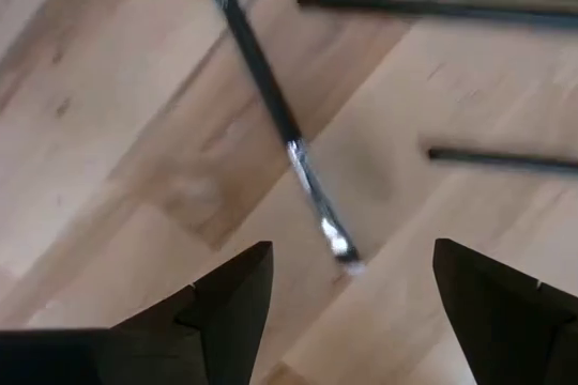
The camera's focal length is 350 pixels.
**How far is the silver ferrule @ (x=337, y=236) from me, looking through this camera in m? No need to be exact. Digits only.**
0.12

